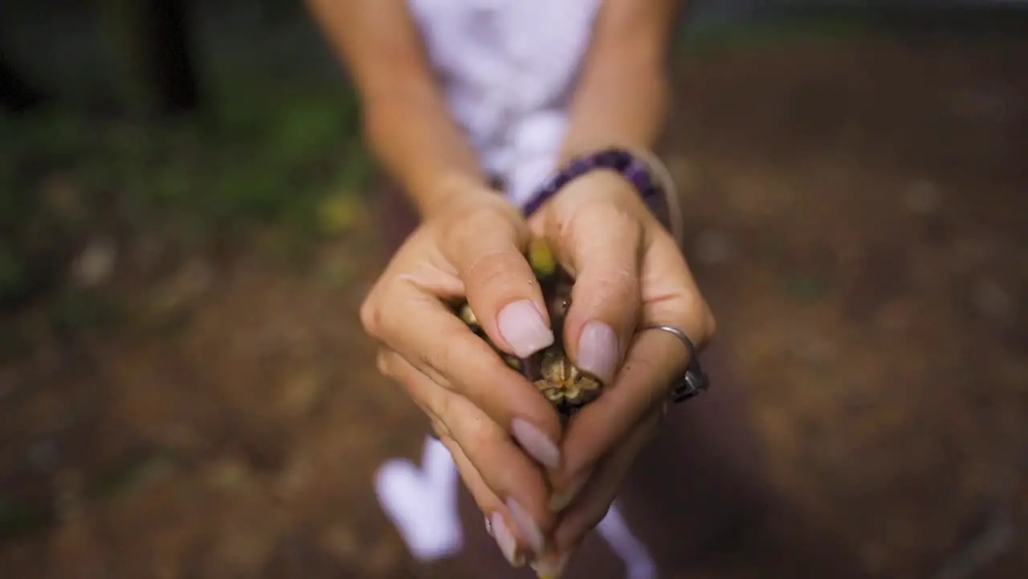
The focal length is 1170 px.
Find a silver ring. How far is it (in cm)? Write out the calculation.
Pixel: (692, 369)
Opposite edges: (672, 326), (694, 396)
Size in pixels = √((694 − 672)² + (396 − 326)²) = 73 px
True size ≈ 2.3 cm
Depth = focal length × true size ÷ size in pixels = 1170 × 2.3 ÷ 73 = 36.9 cm
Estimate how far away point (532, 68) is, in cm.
49.7
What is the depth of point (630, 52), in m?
0.482
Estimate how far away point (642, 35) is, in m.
0.483
